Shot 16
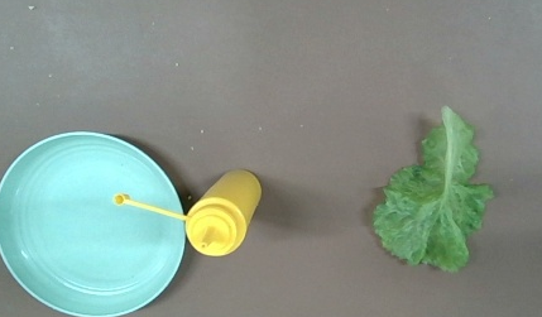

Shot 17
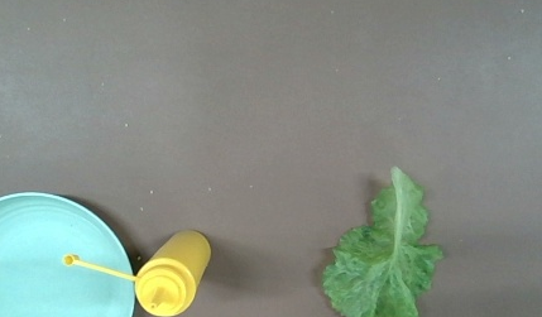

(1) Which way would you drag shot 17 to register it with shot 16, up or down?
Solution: up
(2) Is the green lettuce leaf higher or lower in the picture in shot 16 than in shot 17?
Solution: higher
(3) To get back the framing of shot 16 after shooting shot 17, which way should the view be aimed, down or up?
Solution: down
